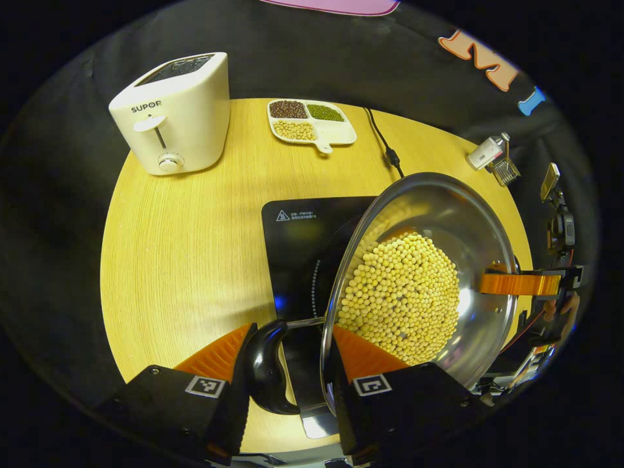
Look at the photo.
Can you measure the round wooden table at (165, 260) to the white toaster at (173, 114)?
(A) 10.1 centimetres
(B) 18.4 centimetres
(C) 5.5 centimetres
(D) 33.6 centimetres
(B)
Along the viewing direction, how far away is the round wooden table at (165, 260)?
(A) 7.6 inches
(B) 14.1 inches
(A)
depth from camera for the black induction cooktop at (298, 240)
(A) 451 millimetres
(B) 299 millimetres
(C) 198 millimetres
(C)
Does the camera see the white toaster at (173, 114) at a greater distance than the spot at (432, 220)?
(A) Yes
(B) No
(B)
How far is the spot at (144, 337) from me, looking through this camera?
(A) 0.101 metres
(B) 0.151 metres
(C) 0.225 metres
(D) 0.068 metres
(B)
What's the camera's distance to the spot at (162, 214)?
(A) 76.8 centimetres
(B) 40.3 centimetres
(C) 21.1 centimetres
(C)
